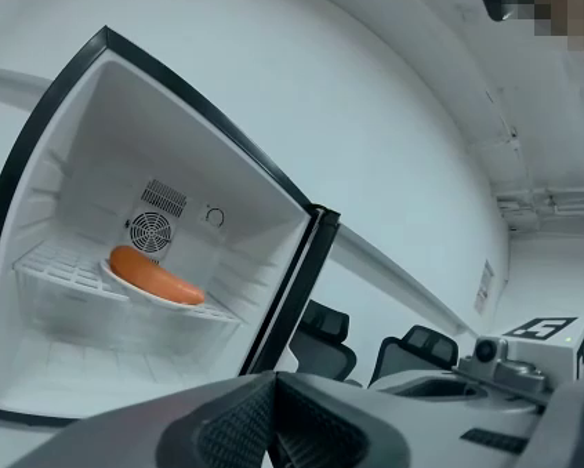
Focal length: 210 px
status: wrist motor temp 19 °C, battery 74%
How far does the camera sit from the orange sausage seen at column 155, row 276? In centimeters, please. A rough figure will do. 25 cm from the camera.
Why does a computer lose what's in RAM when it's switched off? Ordinary RAM is volatile, so it needs constant power to hold its data.
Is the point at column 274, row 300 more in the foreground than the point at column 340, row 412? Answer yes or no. No.
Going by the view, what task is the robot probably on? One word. Fetching
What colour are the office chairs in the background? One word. Black
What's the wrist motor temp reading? It's 19 °C.
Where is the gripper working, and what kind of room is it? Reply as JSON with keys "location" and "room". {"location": "in front of an open mini fridge", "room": "white-walled room with office chairs"}
